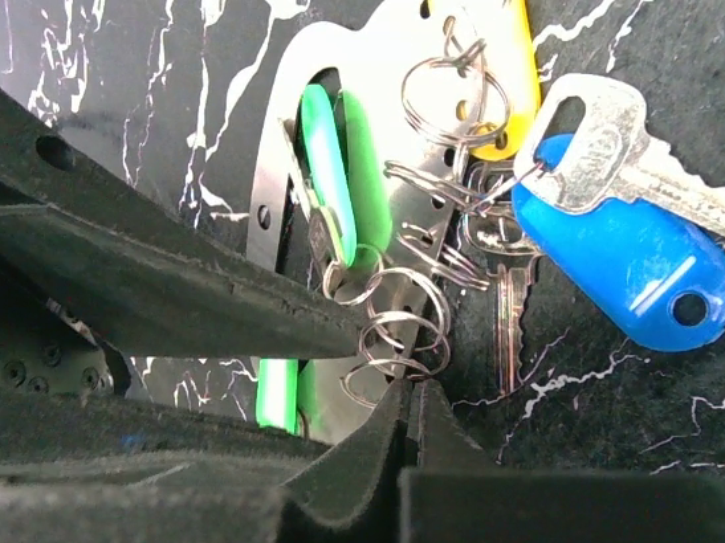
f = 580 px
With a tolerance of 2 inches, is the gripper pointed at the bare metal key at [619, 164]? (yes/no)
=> No
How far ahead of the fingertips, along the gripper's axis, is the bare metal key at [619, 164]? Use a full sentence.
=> The along-axis distance from the fingertips to the bare metal key at [619, 164] works out to 0.6 centimetres.
